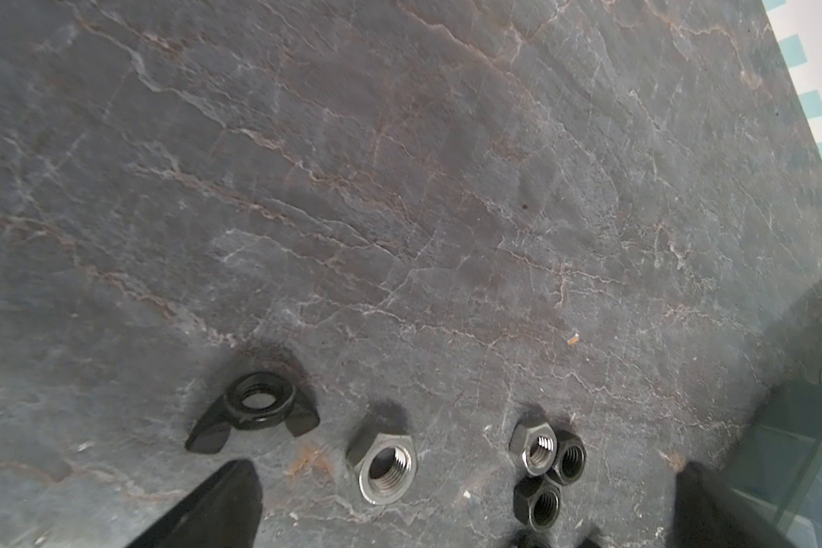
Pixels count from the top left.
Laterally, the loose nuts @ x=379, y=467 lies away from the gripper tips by 3.1 cm left.
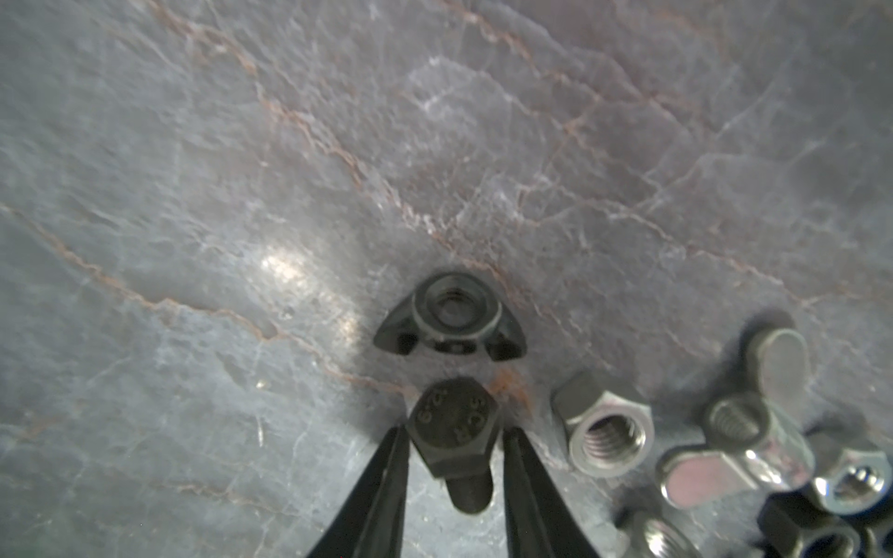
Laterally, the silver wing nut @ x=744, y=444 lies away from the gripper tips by 7.8 cm right.
